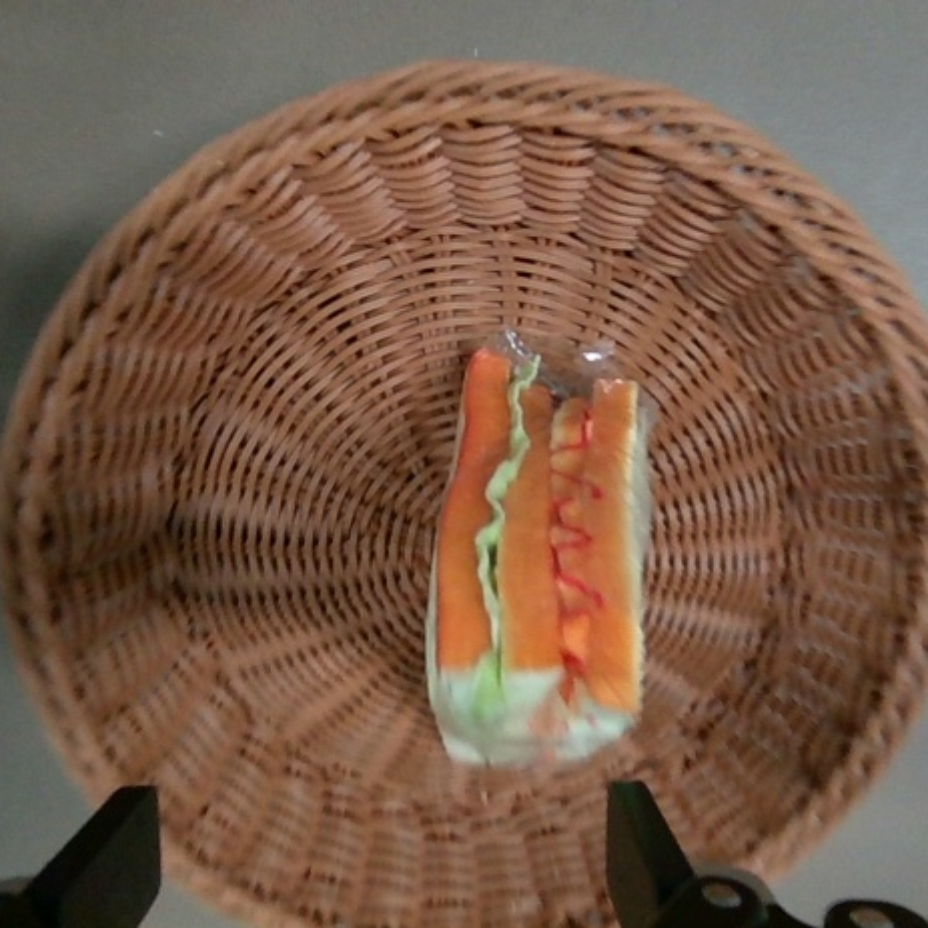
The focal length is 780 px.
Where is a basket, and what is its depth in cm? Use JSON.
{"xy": [249, 504], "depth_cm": 25.8}
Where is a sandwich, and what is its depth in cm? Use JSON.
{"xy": [540, 574], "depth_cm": 18.6}
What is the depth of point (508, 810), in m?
0.29
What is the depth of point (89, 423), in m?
0.22
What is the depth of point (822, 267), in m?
0.21
